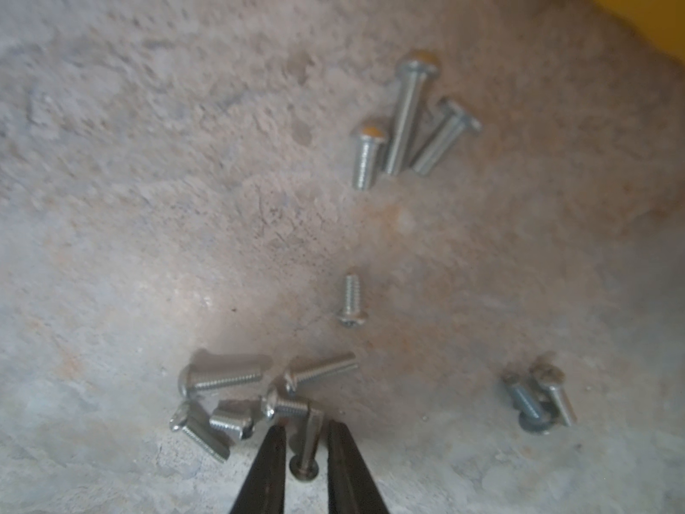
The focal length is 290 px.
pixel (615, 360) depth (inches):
4.0
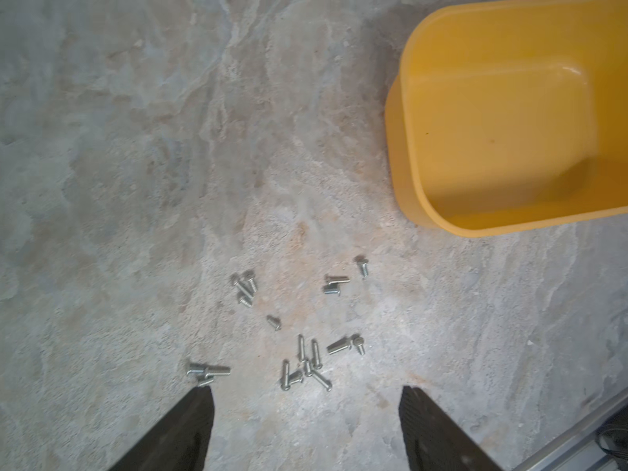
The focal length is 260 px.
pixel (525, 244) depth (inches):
10.8
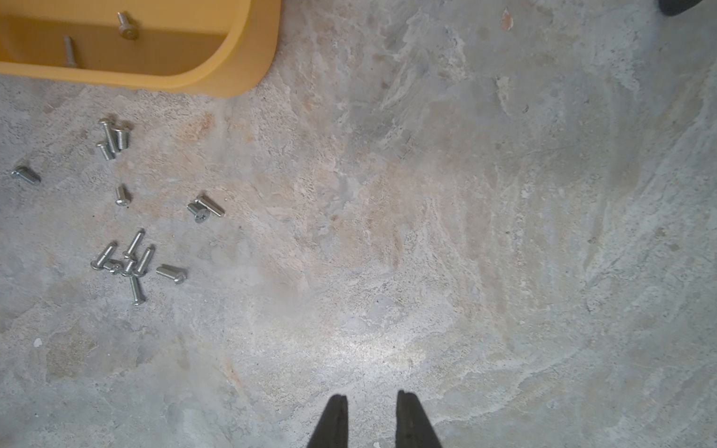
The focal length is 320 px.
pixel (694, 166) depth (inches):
7.7
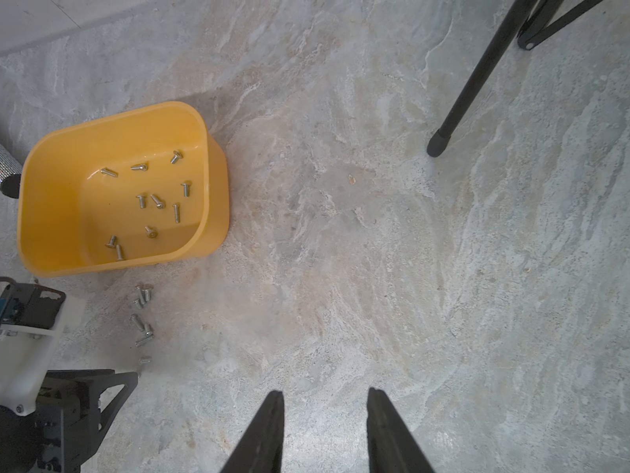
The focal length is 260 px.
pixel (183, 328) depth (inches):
13.1
